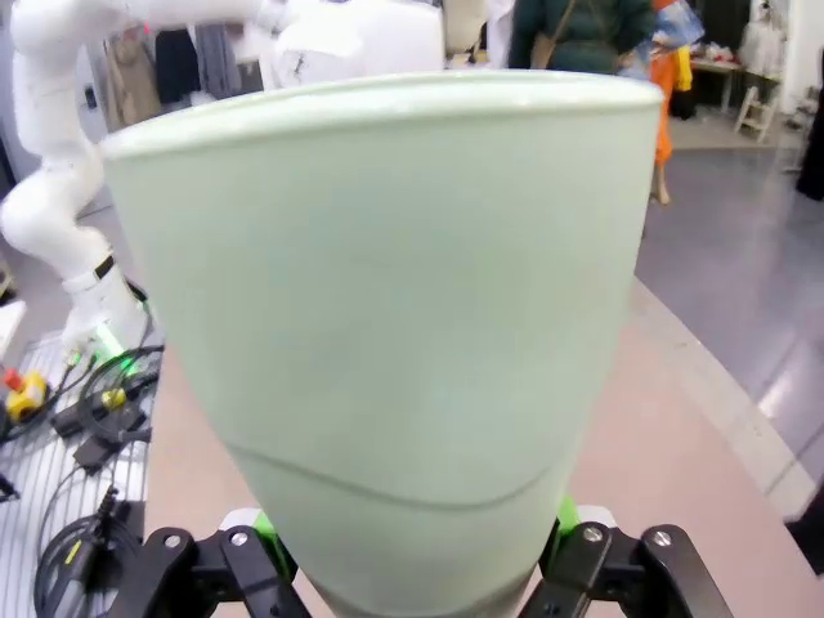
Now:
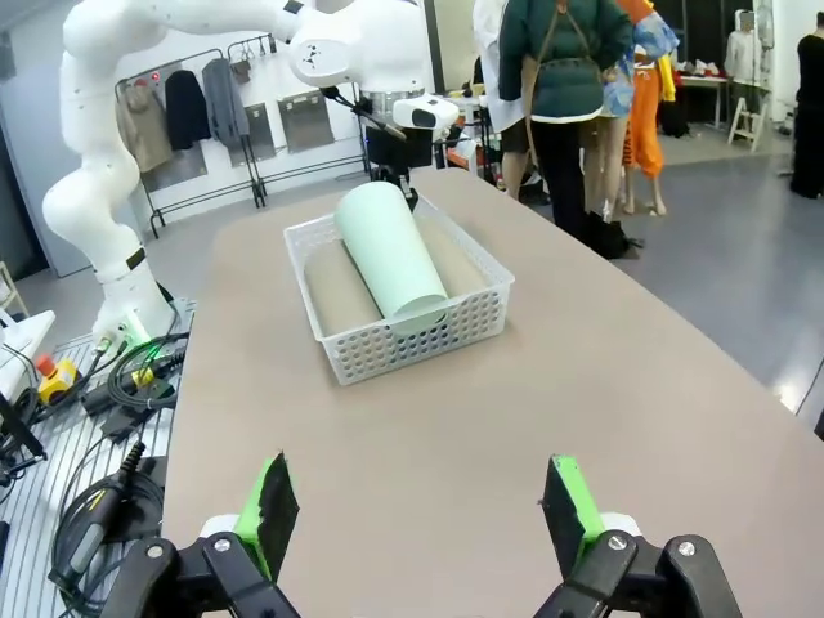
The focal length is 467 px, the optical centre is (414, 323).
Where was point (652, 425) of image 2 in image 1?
hidden
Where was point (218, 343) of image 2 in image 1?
[189, 395]
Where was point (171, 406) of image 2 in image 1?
[144, 440]
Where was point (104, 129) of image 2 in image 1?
[64, 127]
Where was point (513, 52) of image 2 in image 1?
[525, 27]
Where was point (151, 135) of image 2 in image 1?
[139, 89]
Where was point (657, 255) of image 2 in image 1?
[656, 245]
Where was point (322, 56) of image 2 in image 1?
[310, 69]
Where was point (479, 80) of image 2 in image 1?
[483, 47]
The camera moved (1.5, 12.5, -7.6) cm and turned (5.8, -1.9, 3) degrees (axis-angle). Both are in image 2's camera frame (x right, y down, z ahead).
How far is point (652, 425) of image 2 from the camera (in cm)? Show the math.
Match in image 1: hidden, so can't triangulate
Depth by eye ≈ 37.7 cm
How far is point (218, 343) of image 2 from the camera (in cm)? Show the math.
Match in image 1: (189, 395)
Lens distortion: too large to triangulate
Depth by eye ≈ 58.4 cm
